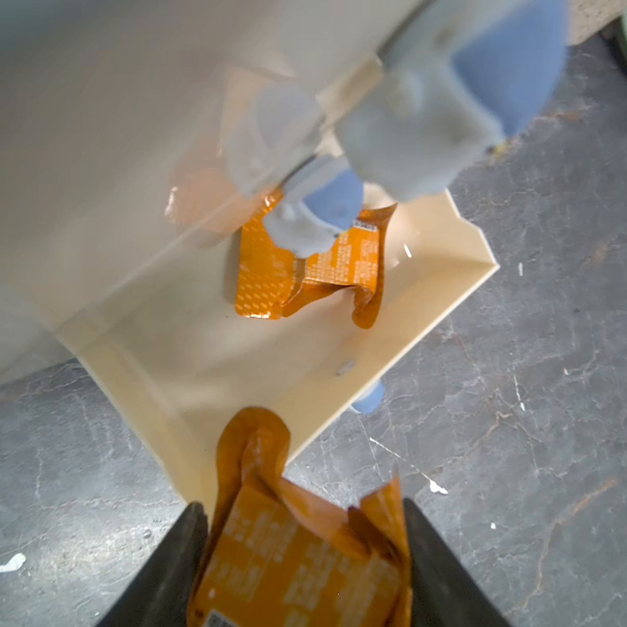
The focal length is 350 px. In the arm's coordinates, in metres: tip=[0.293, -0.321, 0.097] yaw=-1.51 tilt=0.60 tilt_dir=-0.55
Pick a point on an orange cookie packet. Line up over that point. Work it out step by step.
Orange cookie packet: at (287, 565)
Where the gripper would land: (296, 515)
Offset right in the image ≈ -0.010 m
Offset up in the image ≈ 0.002 m
Image right, in the arm's axes = (cos(yaw), sin(yaw)) = (cos(-1.51), sin(-1.51)) = (0.061, -0.998)
Image up, in the arm's axes = (-sin(yaw), cos(yaw)) = (0.998, 0.061)
Move = offset right × image right + offset up × image up = -0.010 × (0.061, -0.998) + 0.002 × (0.998, 0.061) = (0.001, 0.010) m
New position = tip + move = (0.293, -0.321) + (0.001, 0.010) = (0.294, -0.311) m
Length of the move = √(0.001² + 0.010²) = 0.010 m
Lined up to begin with (within 0.02 m)? 0.010 < 0.02, so yes
